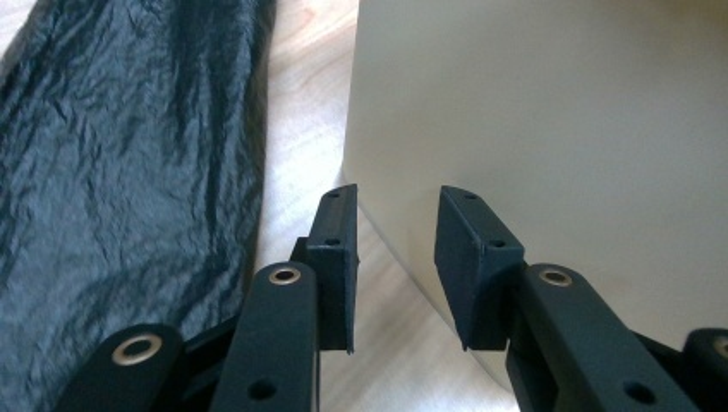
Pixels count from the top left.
Depth of the bag at pixel [129, 172] minus depth of the wall at pixel [550, 129]?

The bag at pixel [129, 172] sits 2.8 inches further back.

Depth of the spot at pixel [352, 136] minus depth of the spot at pixel [351, 339]?

The spot at pixel [352, 136] sits 3.1 inches further back.

Depth of the spot at pixel [52, 182] minus depth of the spot at pixel [558, 103]?

The spot at pixel [52, 182] sits 2.8 inches further back.

Depth of the spot at pixel [337, 145] minus depth of the spot at pixel [332, 316]?

The spot at pixel [337, 145] sits 4.0 inches further back.

Determine the distance from the wall at pixel [550, 129] to the bag at pixel [129, 172].

~5.9 inches

